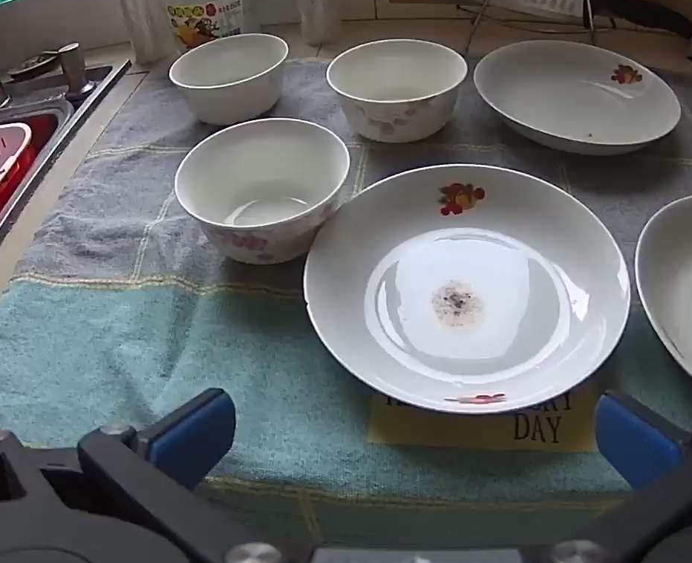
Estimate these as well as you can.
The Euclidean distance from the surface at (87, 386) to the towel at (125, 328) measures 4.4 centimeters.
The real-world distance between the surface at (105, 79) and the surface at (644, 175) is approximately 56.6 centimeters.
Looking through the camera, the towel at (125, 328) is about 32.8 centimeters away.
The 3D distance between the surface at (514, 331) and the surface at (281, 313) comes to 13.4 centimeters.
Going straight from the surface at (274, 398) to the surface at (667, 284) covers 23.8 centimeters.
Subtracting the depth of the surface at (274, 398) from that of the surface at (105, 79) gives 28.1 centimeters.
